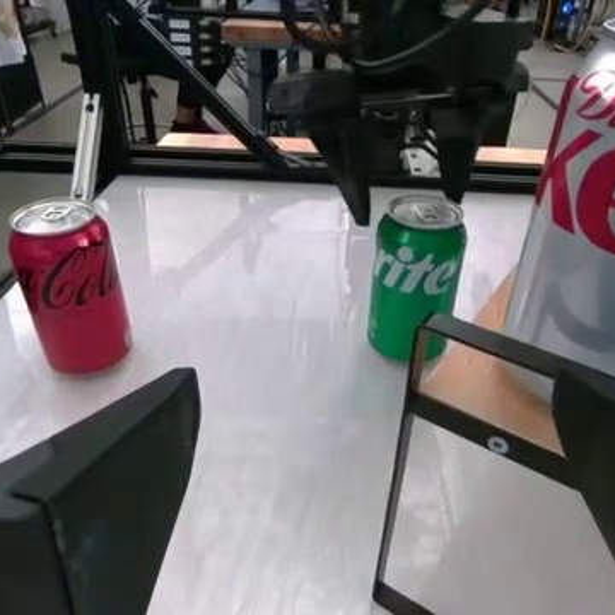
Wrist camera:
Operator: What is the depth value of the green can seen at x=421, y=228?
Robot: ~37.7 cm
Operator: How far is the red can seen at x=60, y=240 from me, looking through this camera?
Robot: ~36.5 cm
